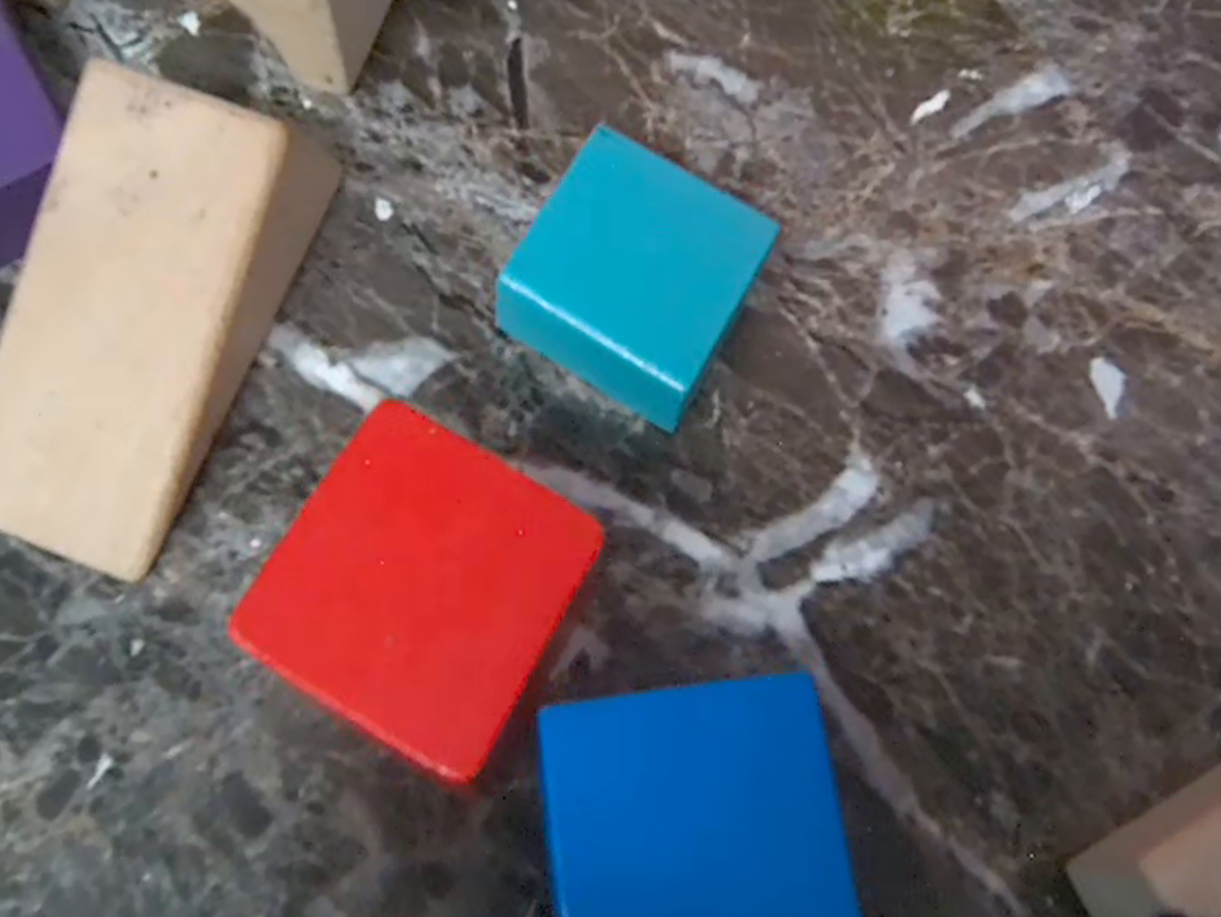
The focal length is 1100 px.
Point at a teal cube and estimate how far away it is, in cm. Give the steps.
Location: (637, 272)
Edge pixels: (535, 221), (728, 330)
Size in pixels = √((728 - 535)² + (330 - 221)²) = 222 px
Real size ≈ 3.0 cm
Depth = focal length · real size / size in pixels = 1100 · 3.0 / 222 = 14.9 cm
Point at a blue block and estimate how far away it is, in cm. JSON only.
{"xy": [694, 867], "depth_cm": 10.6}
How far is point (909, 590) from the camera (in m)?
0.148
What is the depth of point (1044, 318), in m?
0.164
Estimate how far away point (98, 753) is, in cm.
13.7
